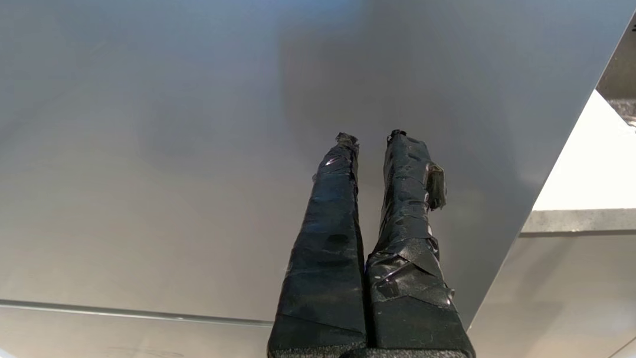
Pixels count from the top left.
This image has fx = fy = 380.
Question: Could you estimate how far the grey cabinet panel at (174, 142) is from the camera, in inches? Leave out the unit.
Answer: 8.6

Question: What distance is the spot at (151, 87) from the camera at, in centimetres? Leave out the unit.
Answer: 19.3

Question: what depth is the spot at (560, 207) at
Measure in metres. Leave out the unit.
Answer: 0.395

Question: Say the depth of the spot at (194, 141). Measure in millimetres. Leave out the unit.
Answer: 216

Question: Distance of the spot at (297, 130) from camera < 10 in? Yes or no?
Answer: Yes

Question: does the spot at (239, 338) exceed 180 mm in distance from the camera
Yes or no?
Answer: Yes

